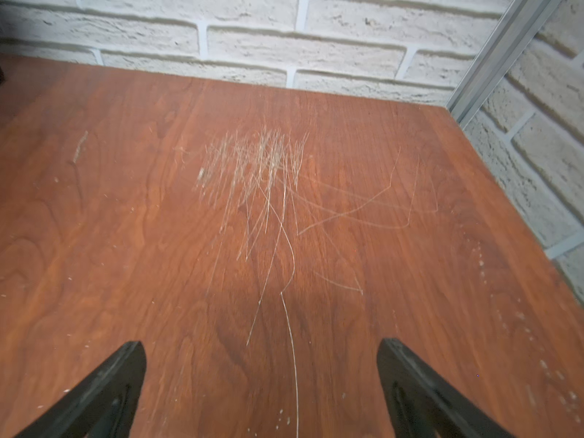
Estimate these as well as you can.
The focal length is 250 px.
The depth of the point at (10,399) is 12 cm.
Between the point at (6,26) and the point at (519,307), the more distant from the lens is the point at (6,26).
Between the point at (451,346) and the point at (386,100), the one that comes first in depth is the point at (451,346).
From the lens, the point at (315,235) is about 22 cm away.
